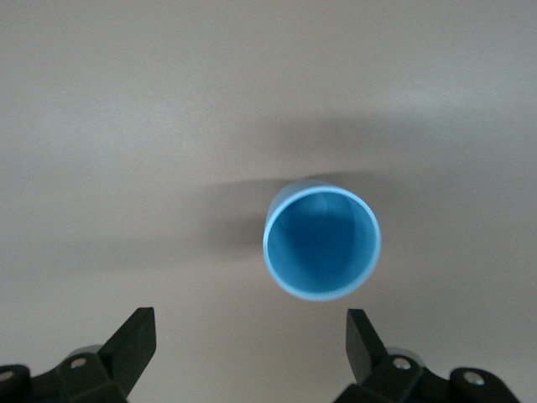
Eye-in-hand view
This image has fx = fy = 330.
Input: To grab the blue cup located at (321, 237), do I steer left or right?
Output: I'm going with right.
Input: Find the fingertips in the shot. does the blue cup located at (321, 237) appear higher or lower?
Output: The blue cup located at (321, 237) is higher in the shot.
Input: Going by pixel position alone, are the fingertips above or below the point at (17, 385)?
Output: In the image, the fingertips are above the point at (17, 385).
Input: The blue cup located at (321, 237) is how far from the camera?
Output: Estimated at 30.6 cm.
